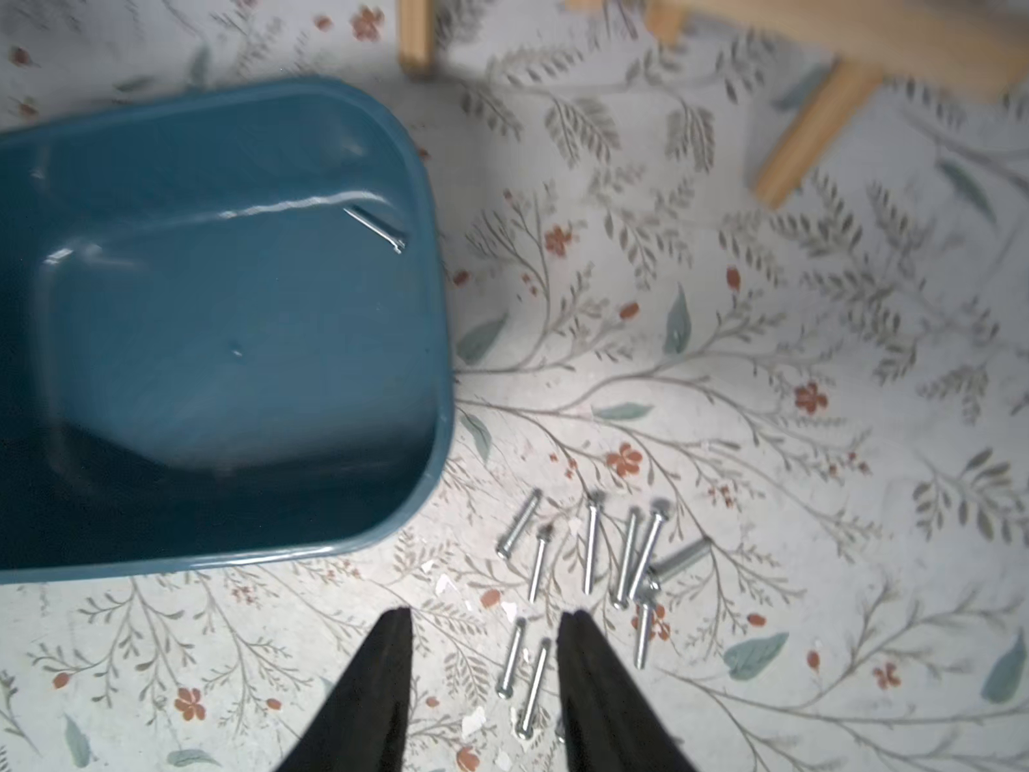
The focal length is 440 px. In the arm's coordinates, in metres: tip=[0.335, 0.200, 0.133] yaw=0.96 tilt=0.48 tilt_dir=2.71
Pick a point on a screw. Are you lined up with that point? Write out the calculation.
Screw: pixel (505, 544)
Spot straight below the gripper: (516, 493)
Error right in the picture ≈ -0.006 m
Error up in the picture ≈ -0.023 m
Picture right, in the arm's axes = (cos(yaw), sin(yaw)) = (cos(0.96), sin(0.96)) = (0.574, 0.819)
Picture up, in the arm's axes = (-sin(yaw), cos(yaw)) = (-0.819, 0.574)
Move = error right × picture right + error up × picture up = -0.006 × (0.574, 0.819) + (-0.023) × (-0.819, 0.574) = (0.015, -0.018) m
Goal = tip + move = (0.335, 0.200) + (0.015, -0.018) = (0.350, 0.182) m
Length of the move = √(0.015² + (-0.018)²) = 0.023 m
Lined up (within 0.02 m)? 0.023 ≥ 0.02, so no
